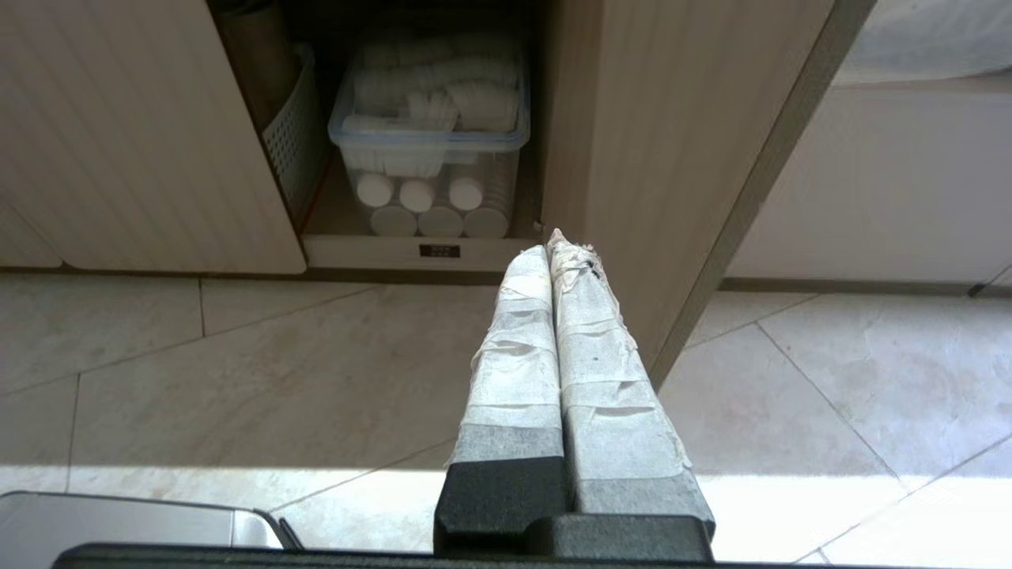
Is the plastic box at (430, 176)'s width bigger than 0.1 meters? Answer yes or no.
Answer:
yes
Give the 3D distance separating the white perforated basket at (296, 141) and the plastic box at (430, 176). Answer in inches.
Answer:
10.8 inches
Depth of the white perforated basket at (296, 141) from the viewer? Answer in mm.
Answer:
903 millimeters
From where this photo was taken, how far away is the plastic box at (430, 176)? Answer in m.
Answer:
0.827 meters
